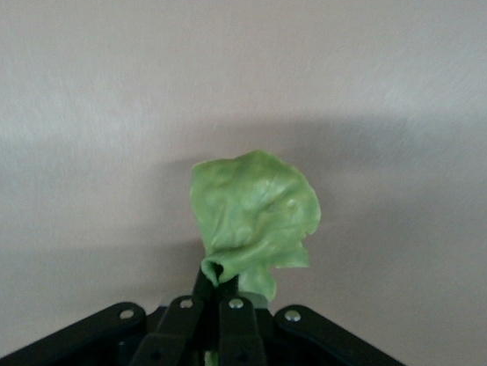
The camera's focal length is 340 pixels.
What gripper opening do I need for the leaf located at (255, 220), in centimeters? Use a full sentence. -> From the image, the width of the leaf located at (255, 220) is estimated at 4.9 centimeters.
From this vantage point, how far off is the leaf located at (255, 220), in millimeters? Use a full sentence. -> In this image, the depth of the leaf located at (255, 220) is roughly 131 millimeters.
